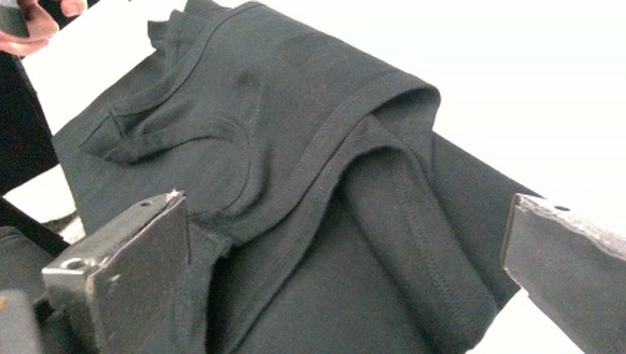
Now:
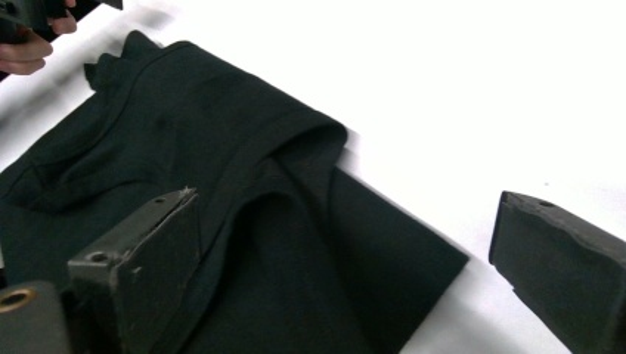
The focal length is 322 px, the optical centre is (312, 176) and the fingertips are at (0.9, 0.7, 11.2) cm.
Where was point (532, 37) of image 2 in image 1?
out of view
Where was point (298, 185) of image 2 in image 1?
[403, 142]
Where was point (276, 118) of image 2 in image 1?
[374, 78]
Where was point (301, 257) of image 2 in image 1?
[407, 211]
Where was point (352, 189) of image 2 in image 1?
[452, 151]
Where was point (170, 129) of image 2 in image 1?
[254, 84]
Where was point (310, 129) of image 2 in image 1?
[410, 90]
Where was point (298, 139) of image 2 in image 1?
[396, 99]
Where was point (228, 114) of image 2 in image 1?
[320, 71]
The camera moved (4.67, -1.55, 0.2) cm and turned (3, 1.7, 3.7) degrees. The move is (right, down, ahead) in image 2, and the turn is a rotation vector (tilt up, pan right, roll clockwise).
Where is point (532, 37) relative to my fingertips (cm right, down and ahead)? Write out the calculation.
Same point in image 1: out of view, so can't triangulate
Depth by eye ≈ 18.8 cm
Right of the camera ≈ 13.0 cm
Down from the camera ≈ -8.2 cm
From the fingertips = (right, down, depth) - fingertips = (13.0, -8.2, 18.8) - (0.9, 0.7, 11.2) = (12.1, -8.9, 7.6) cm
Between the fingers? no
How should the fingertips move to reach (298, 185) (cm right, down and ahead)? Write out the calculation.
Same point in image 1: (403, 142)
Lens distortion: small
With the camera's turn undone = (403, 142) rotated by (-3, -1.7, -3.7) degrees = (391, 154)
Parallax in x = 391 - 298 = 93 px
Pixels from centre = 391 - 312 = 79 px
Depth = (focal length * move right - pixels from centre * move ahead) / parallax = (322 * 4.67 - 79 * 0.2) / 93 = (1503.74 - 15.8) / 93 = 1487.94 / 93 = 16.0 cm
Right of the camera = (x - centre x) * depth / focal length = (298 - 312) * 16.0 / 322 = -0.7 cm
Down from the camera = (y - centre y) * depth / focal length = (185 - 176) * 16.0 / 322 = 0.4 cm
From the fingertips = (right, down, depth) - fingertips = (-0.7, 0.4, 16.0) - (0.9, 0.7, 11.2) = (-1.6, -0.3, 4.8) cm
Between the fingers? no
